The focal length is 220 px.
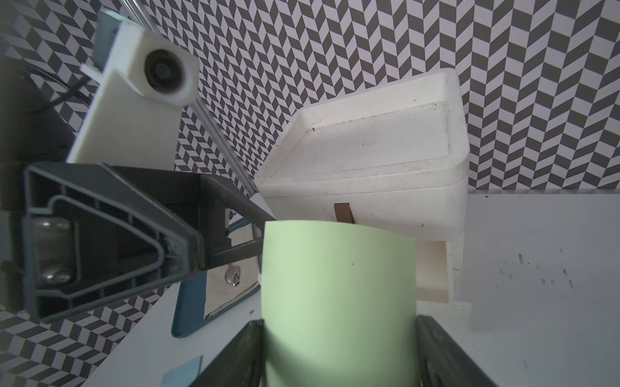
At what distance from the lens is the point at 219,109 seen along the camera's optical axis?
69.5 centimetres

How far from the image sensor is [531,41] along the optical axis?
33.7 cm

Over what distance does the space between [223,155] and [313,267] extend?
0.829m

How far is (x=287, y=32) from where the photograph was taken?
468 mm

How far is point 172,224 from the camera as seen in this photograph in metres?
0.087

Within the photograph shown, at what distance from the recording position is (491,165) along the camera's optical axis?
46.5 cm

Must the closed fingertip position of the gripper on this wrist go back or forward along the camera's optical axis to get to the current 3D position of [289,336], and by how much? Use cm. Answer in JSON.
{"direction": "back", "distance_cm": 2.2}

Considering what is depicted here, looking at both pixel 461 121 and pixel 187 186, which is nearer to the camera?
pixel 187 186

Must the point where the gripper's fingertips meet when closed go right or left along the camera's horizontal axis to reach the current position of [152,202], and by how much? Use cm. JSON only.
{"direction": "left", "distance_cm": 7.6}

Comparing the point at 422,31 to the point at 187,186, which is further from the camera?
the point at 422,31

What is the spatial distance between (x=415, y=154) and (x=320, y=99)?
1.217 feet

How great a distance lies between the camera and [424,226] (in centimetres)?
24.5

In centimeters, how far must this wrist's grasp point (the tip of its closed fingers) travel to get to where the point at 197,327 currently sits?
49.6

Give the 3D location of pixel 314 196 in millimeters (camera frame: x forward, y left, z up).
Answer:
(270, 14, 7)

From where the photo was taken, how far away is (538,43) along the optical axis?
0.335 m

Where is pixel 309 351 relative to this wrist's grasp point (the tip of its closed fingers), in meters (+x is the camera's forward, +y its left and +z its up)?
(-0.025, 0.006, 0.006)

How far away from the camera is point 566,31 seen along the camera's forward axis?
0.316 m

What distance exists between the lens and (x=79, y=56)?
18.61 inches

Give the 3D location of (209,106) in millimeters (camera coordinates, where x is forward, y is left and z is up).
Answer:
(706, 385, 295)

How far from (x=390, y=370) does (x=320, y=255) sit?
4.2cm

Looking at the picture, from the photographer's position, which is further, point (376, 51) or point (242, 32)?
point (242, 32)

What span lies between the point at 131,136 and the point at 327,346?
0.152 m

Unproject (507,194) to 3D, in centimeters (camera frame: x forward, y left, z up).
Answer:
(45.7, -38.1, 1.7)

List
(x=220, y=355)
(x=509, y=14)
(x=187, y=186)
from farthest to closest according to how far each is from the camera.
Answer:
(x=509, y=14) → (x=187, y=186) → (x=220, y=355)

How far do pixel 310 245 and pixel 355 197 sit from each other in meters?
0.179

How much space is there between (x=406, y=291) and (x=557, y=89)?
0.488 metres

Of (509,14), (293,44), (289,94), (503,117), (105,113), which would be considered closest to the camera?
(105,113)
